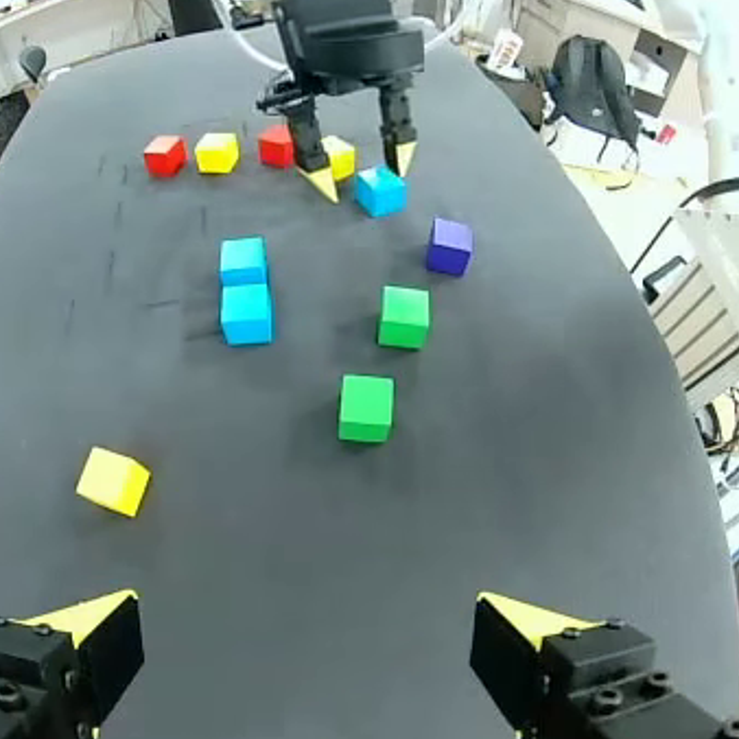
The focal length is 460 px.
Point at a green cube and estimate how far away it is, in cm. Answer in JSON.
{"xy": [364, 412], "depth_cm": 26.2}
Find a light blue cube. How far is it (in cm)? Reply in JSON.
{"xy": [243, 256], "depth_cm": 30.7}
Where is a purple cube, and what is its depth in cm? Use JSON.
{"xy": [451, 237], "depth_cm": 30.9}
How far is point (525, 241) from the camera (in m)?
0.346
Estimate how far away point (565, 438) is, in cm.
28.1
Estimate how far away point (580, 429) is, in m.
0.283
